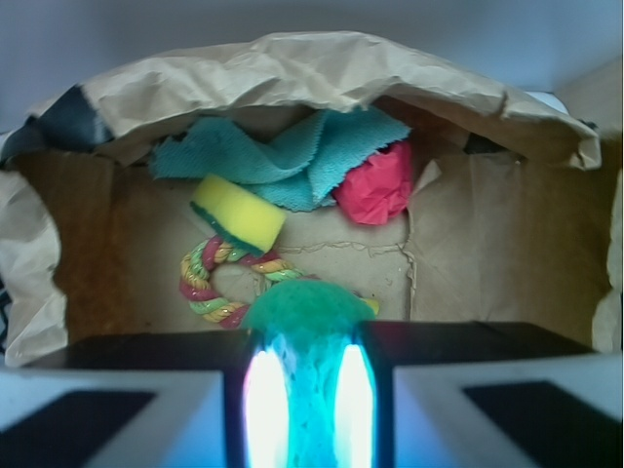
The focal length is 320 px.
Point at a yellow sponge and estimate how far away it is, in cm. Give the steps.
Pixel: (244, 218)
Edges: (194, 193), (275, 237)
Size in pixels = √((275 - 194)² + (237 - 193)²) = 92 px
Physical size ≈ 5.6 cm
Depth = focal length × physical size / size in pixels = 320 × 5.6 / 92 = 19.5 cm
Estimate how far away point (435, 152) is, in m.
0.22
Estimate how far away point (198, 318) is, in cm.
22.3
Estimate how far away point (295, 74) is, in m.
0.12
